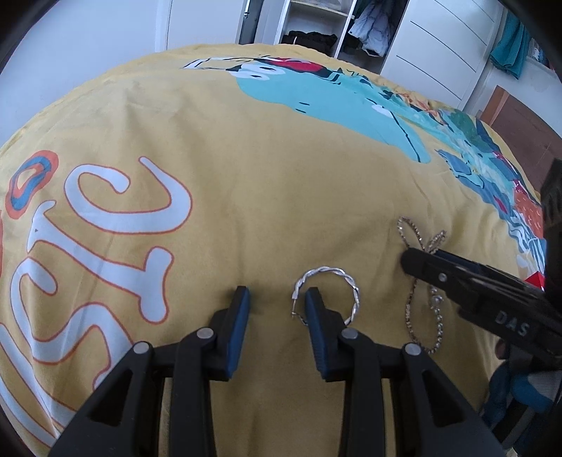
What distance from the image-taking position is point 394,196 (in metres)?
0.162

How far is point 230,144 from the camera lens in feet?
0.509

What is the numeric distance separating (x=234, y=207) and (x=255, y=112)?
0.434 ft

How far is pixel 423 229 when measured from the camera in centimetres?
14.9

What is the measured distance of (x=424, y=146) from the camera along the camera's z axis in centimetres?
27.6

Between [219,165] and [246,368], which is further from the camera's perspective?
[219,165]

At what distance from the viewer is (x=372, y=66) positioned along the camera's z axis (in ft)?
3.393

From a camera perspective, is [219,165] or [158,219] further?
[219,165]

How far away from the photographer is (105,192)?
10.3 cm

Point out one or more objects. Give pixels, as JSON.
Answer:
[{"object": "twisted silver hoop earring", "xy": [326, 293]}]

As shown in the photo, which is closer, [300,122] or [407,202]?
[407,202]

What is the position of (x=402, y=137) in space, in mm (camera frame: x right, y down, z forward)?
(189, -151, 264)

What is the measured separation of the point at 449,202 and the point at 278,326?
23.3cm

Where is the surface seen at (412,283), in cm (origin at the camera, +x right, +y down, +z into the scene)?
(8.8, 3.1, 12.0)

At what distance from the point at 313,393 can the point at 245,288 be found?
59mm

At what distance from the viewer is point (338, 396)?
78 millimetres

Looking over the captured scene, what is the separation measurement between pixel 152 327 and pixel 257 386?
5.1cm

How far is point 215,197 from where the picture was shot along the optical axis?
124 mm
